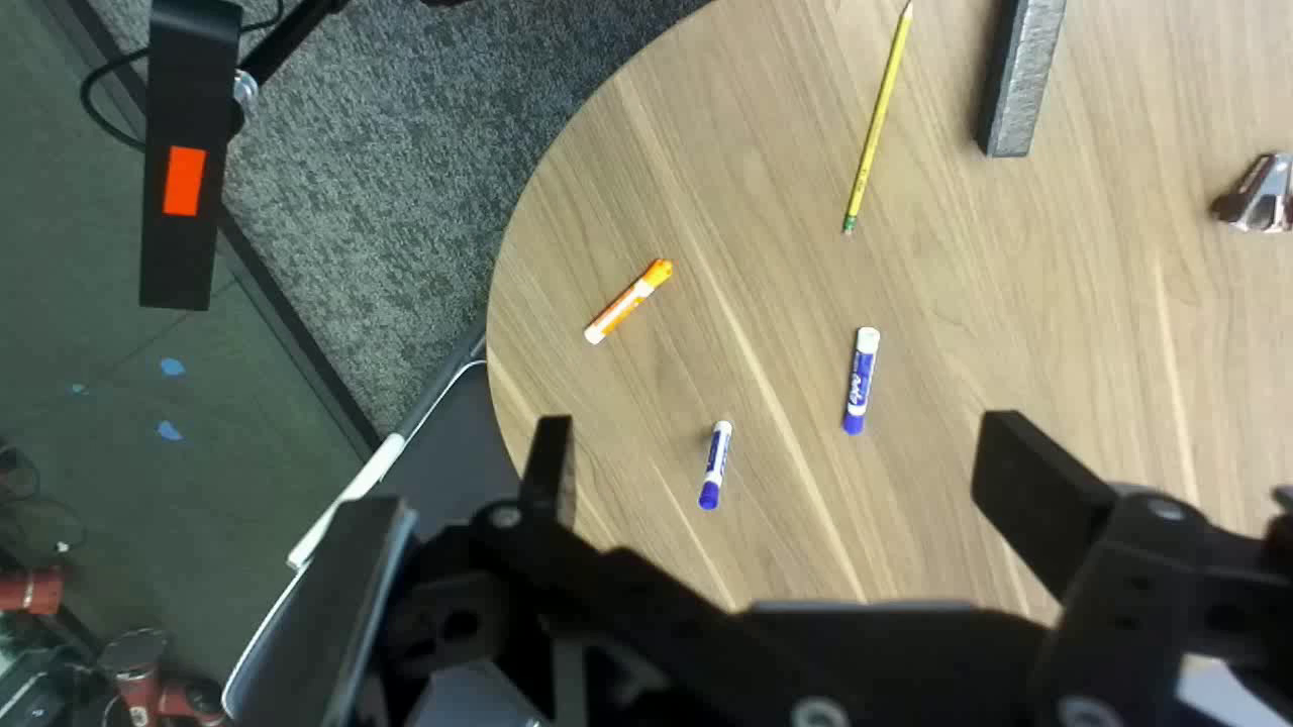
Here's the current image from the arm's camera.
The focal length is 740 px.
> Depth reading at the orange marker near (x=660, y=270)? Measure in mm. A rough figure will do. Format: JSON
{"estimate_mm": 703}
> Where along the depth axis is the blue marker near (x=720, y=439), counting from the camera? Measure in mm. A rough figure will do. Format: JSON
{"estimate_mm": 771}
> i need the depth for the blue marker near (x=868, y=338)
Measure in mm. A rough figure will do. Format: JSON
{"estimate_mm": 699}
